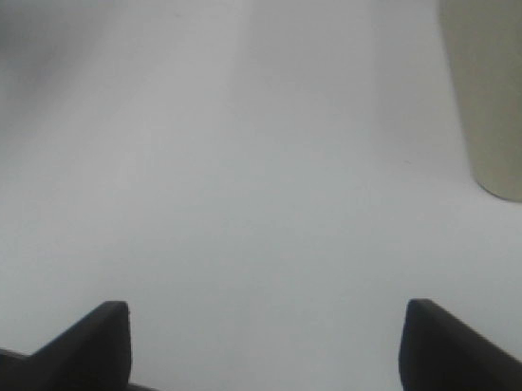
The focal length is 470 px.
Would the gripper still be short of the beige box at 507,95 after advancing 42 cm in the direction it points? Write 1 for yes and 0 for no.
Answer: 0
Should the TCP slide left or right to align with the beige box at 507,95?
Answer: Right
